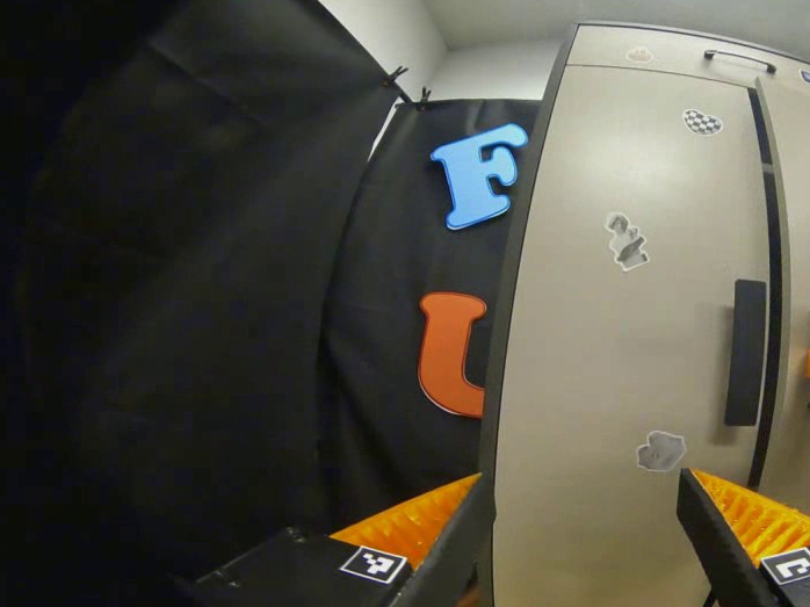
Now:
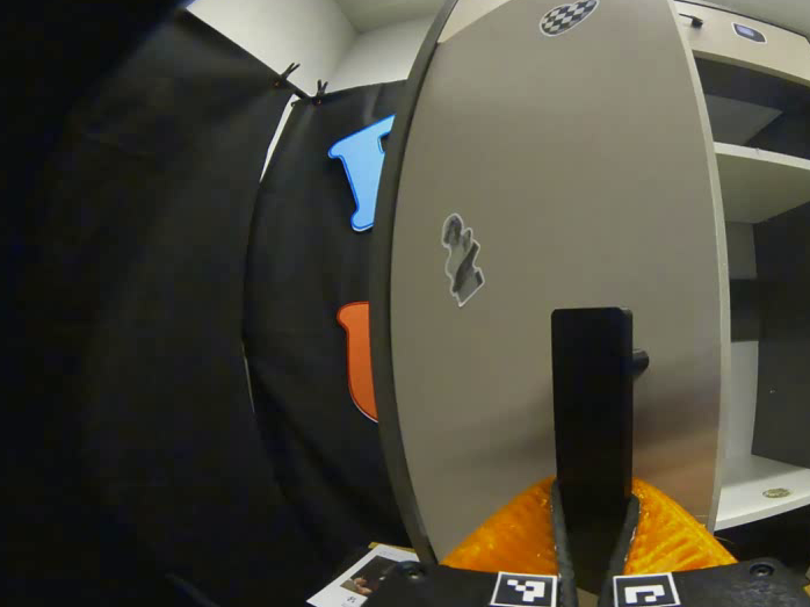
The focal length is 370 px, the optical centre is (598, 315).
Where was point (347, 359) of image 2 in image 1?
[422, 343]
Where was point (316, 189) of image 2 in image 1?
[414, 186]
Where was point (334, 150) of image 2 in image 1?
[436, 153]
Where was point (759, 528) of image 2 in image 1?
hidden
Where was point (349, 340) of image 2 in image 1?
[429, 325]
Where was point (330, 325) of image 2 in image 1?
[411, 309]
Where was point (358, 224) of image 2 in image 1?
[453, 223]
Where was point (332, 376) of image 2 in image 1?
[405, 356]
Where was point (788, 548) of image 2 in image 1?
out of view
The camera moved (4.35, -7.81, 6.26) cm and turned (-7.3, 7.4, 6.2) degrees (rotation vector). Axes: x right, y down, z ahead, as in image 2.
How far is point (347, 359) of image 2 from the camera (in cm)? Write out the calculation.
Same point in image 1: (422, 343)
Lens distortion: too large to triangulate
Depth by eye ≈ 60.5 cm
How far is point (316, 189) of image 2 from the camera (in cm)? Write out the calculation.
Same point in image 1: (414, 186)
Lens distortion: too large to triangulate
Depth by eye ≈ 59.8 cm
